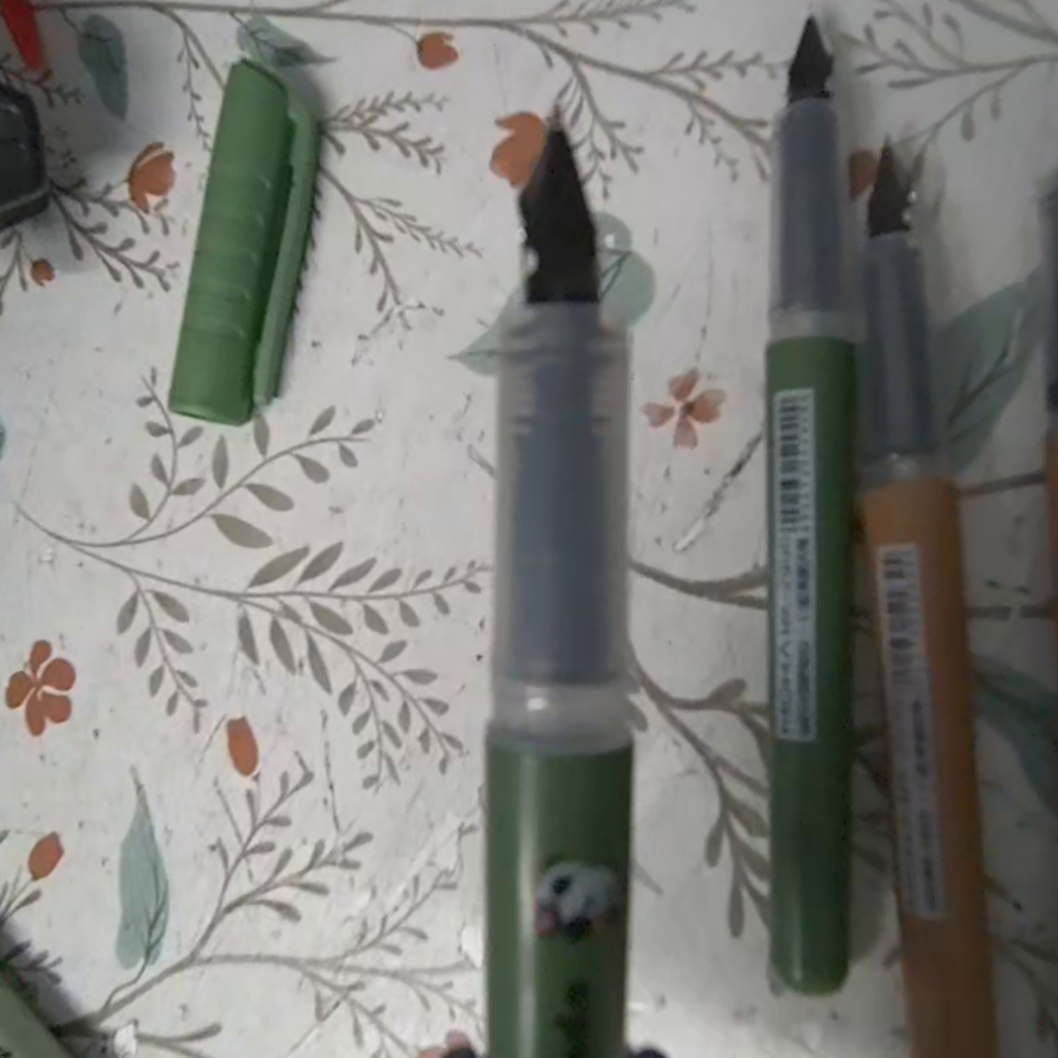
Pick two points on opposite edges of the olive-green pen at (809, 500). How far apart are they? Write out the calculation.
Actual size: about 12.2 cm
Edge pixels: (803, 992), (816, 27)
Apparent size = sqrt((816 - 803)^2 + (992 - 27)^2) = 965 px
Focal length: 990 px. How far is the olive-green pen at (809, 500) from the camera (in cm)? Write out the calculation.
Depth = focal length * actual size / apparent size = 990 * 12.2 / 965 = 12.5 cm
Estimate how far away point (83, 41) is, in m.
0.198
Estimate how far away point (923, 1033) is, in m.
0.122
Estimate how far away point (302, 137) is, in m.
0.169
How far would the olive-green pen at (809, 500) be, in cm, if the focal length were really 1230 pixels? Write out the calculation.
Depth = focal length * actual size / apparent size = 1230 * 12.2 / 965 = 15.6 cm
